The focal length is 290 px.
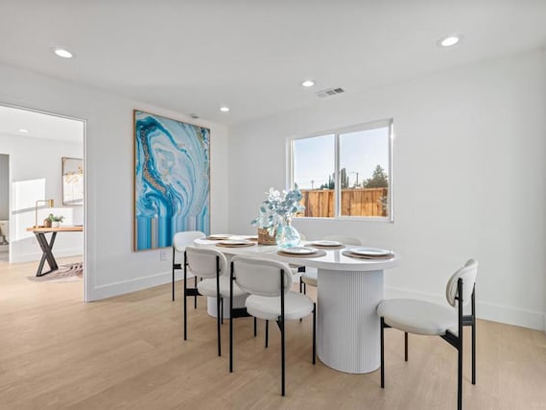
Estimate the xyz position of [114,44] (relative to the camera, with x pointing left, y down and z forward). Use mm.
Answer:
(1325, -1344, 2457)

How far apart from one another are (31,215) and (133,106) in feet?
12.9

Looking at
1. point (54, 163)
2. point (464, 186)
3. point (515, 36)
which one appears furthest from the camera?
point (54, 163)

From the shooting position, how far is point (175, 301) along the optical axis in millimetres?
3360

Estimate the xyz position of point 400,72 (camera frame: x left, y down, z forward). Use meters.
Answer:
(-1.32, -1.36, 2.97)

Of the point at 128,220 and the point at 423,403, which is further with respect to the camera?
the point at 128,220

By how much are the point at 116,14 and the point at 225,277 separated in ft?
7.10

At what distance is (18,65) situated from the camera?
112 inches

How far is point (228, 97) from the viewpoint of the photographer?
146 inches

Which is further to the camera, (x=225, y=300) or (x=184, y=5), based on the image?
(x=225, y=300)

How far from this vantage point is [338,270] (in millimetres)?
1802

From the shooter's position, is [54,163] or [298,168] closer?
[298,168]

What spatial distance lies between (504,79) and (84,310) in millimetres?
4752

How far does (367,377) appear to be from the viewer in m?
1.86

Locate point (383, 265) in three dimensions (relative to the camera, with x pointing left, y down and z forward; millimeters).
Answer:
(-686, 375, 1789)

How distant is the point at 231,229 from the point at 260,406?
11.7 ft

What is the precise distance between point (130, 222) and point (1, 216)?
16.4ft

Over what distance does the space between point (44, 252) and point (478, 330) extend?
5.96m

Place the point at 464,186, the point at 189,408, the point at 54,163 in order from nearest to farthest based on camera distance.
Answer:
the point at 189,408
the point at 464,186
the point at 54,163

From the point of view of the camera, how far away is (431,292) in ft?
10.1

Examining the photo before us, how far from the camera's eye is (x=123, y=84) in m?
3.31

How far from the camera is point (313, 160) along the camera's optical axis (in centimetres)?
416

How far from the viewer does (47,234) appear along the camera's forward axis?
5960 millimetres
